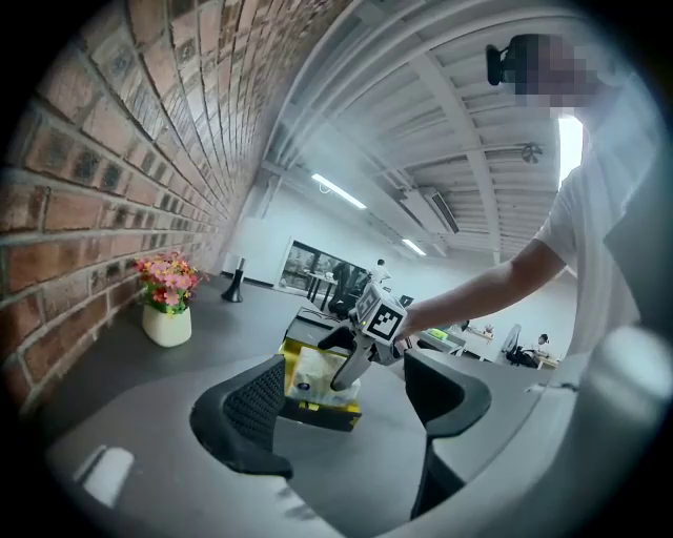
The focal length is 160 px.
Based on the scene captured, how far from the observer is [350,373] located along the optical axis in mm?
239

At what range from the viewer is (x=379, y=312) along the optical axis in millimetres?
244

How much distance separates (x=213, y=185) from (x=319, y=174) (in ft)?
6.726

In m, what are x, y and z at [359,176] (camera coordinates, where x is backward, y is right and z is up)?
(-2.574, 0.361, 1.690)

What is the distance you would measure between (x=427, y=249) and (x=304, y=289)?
3.654 metres

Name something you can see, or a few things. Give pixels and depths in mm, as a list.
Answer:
- box (314, 414): 238 mm

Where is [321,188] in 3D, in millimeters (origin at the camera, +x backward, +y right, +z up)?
(-3182, -378, 1769)

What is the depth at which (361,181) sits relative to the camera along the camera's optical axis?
269.9 cm

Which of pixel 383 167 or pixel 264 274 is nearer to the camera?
pixel 383 167

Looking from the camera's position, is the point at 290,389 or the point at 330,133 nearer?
the point at 290,389

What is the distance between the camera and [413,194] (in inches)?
88.74

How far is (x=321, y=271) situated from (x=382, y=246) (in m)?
2.112

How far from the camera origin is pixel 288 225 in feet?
11.590

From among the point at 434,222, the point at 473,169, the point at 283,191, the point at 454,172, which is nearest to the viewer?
the point at 473,169

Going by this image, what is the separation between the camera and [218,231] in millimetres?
1349

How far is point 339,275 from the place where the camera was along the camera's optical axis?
2582 mm

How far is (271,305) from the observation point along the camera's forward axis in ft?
2.486

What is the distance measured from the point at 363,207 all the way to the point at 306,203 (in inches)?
56.79
